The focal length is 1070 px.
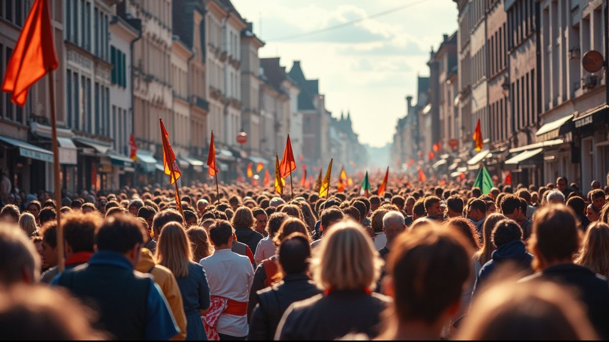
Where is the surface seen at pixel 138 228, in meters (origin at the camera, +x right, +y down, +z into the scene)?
(-0.89, 0.31, 5.71)

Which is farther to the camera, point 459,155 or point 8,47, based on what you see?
point 459,155

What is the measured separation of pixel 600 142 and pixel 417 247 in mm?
24997

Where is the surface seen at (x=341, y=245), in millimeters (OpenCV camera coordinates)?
(170, 343, 4879)

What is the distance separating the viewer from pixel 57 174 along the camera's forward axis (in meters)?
6.89

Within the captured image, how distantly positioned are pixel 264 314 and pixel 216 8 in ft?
238

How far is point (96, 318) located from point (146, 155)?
47.7 meters

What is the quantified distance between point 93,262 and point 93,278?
0.12 meters

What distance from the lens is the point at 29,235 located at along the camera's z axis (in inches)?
454

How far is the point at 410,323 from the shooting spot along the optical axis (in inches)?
147

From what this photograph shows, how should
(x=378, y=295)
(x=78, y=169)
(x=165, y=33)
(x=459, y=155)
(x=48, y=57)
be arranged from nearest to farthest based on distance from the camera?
(x=378, y=295) < (x=48, y=57) < (x=78, y=169) < (x=165, y=33) < (x=459, y=155)

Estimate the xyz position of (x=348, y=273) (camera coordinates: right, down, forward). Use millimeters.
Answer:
(202, 470, 4867)

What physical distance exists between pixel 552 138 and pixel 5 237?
27.8 metres

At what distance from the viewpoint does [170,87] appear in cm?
6194

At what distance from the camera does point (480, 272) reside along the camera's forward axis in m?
7.68

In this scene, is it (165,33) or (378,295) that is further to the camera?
(165,33)

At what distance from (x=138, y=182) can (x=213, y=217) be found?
3738 centimetres

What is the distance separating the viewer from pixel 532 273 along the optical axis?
768cm

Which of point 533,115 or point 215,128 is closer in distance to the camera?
point 533,115

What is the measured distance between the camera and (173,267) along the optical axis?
7.61 meters

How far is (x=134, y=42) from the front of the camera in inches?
1997

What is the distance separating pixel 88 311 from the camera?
3549mm

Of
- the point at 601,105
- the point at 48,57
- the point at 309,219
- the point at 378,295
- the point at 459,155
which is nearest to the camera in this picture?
the point at 378,295
